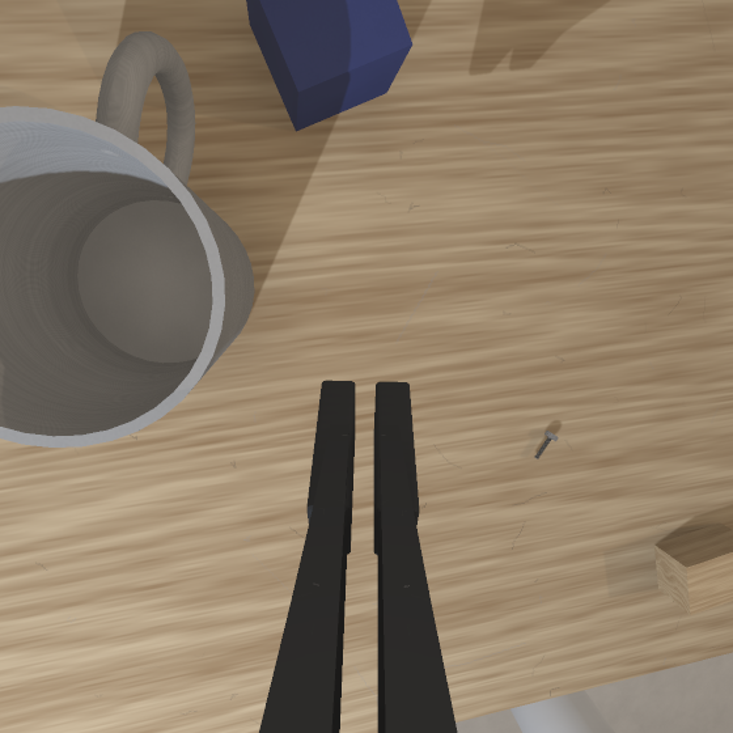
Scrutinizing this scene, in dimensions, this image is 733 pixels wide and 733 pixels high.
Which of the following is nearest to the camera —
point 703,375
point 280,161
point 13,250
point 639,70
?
point 13,250

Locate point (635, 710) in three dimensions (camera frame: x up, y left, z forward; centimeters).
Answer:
(-88.7, -69.4, 119.9)

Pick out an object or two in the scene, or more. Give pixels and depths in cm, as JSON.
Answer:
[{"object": "cube", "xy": [329, 53], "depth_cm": 16.6}, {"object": "mug", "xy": [109, 262], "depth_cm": 20.5}, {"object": "bolt", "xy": [546, 443], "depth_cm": 25.8}]

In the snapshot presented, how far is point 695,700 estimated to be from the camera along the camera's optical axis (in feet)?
4.03

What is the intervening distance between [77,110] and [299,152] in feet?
0.30

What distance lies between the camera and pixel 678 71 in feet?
0.78

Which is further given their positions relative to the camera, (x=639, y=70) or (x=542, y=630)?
(x=542, y=630)

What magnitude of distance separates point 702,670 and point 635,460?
1394 millimetres

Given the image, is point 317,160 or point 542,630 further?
point 542,630

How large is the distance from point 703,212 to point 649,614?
247 mm

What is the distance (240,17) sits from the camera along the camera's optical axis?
200mm

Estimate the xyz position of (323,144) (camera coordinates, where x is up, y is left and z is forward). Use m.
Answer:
(0.102, 0.020, 0.215)

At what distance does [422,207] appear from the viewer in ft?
0.75

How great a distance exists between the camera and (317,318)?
0.750ft

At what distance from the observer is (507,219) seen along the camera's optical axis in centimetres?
23.5

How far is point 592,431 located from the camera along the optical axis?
0.27 meters

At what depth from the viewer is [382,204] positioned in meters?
0.22

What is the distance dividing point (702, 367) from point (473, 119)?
0.19 m
